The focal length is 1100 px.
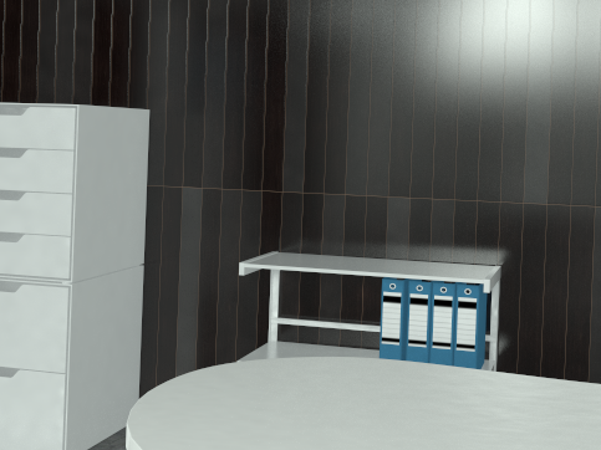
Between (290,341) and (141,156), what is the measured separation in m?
0.86

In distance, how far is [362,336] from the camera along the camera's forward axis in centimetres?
395

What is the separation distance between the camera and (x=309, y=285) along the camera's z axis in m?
3.98

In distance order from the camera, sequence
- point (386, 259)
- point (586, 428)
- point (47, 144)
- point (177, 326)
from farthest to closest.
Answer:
1. point (177, 326)
2. point (386, 259)
3. point (47, 144)
4. point (586, 428)

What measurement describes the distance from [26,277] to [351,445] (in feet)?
8.19

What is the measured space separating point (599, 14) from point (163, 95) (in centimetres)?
157

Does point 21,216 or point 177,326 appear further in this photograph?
point 177,326

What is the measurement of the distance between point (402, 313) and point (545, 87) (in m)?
0.91

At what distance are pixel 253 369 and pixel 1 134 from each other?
2.18 m

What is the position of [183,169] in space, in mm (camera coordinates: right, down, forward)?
(-433, -205, 4066)

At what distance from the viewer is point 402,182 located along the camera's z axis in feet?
12.7

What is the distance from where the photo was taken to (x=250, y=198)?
401cm

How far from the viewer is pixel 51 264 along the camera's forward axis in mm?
3578

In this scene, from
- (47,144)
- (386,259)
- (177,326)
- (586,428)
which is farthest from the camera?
(177,326)

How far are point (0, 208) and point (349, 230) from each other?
3.95 feet

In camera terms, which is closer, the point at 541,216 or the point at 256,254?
the point at 541,216

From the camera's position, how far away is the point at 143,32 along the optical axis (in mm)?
4072

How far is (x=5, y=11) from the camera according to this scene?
13.8ft

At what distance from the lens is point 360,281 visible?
3.93 metres

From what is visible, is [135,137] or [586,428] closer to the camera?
[586,428]

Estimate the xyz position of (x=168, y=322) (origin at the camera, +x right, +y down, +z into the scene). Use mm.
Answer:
(-492, 362, 4135)

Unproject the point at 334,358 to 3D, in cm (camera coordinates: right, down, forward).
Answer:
(5, 21, 178)

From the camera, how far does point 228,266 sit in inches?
159
